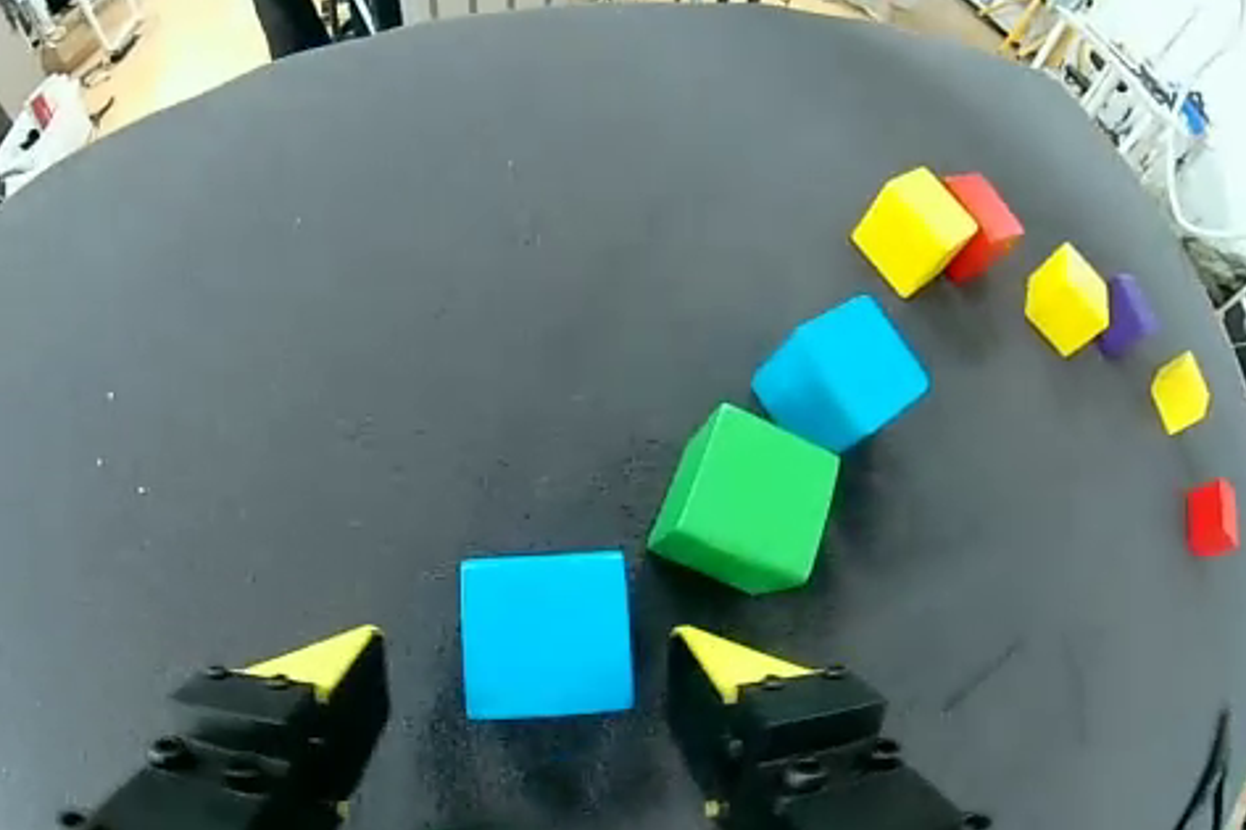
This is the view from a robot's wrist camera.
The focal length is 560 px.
Width of the blue cube at (543,620) greater than 50mm? True or false?
false
which one is more distant the blue cube at (543,620) or the yellow cube at (918,225)
Reply in plain English.
Probably the yellow cube.
If I drew a straight line from the blue cube at (543,620) to the green cube at (744,515), how long would it be? Reply in plain English.
Around 44mm.
